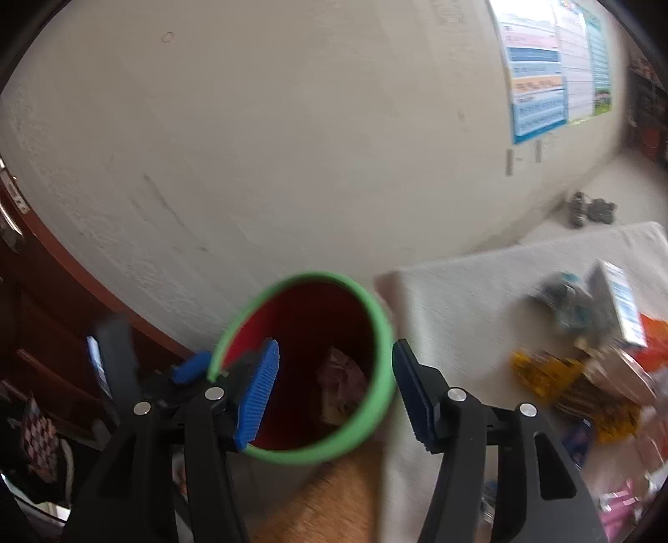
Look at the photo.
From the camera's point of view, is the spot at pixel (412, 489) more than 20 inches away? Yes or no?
No

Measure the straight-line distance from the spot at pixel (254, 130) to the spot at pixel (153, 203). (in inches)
8.2 inches or so.

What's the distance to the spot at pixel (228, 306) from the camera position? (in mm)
I'd say 547 millimeters.

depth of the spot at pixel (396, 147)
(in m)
0.428 meters.

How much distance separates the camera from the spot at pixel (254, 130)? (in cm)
Its depth is about 33.3 centimeters.

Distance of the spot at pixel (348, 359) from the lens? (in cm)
41.1 centimeters, roughly.

